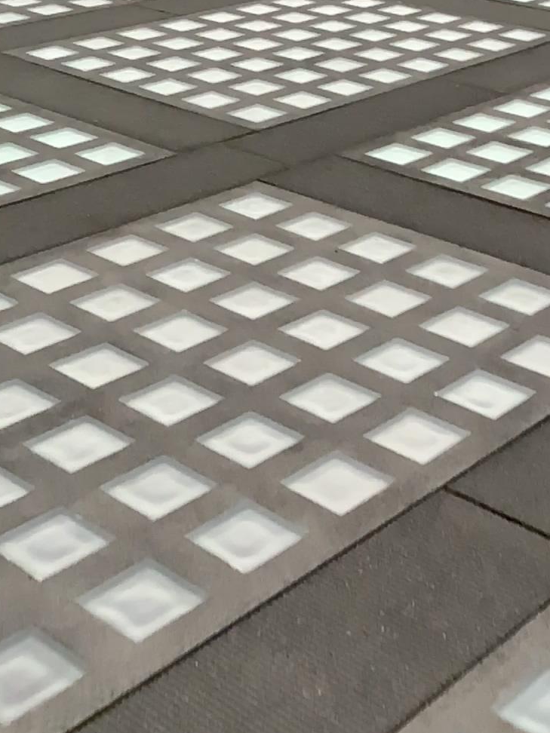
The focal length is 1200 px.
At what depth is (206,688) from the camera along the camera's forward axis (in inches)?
79.1

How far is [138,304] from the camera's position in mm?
3428

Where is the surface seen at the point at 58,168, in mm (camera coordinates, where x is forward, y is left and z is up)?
(4479, 773, 710)

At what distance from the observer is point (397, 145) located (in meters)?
4.63

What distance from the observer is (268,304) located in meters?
3.41

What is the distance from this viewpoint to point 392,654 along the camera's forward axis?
2.07 meters

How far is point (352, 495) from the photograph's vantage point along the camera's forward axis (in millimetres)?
2524

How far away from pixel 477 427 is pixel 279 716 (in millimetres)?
1028

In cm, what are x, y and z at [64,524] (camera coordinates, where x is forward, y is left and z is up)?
(247, 43, -32)

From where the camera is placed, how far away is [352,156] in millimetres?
4534

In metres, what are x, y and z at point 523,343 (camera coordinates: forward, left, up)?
(3.16, -0.66, 0.06)

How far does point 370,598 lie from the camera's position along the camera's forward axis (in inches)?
87.2

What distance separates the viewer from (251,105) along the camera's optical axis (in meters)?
5.11
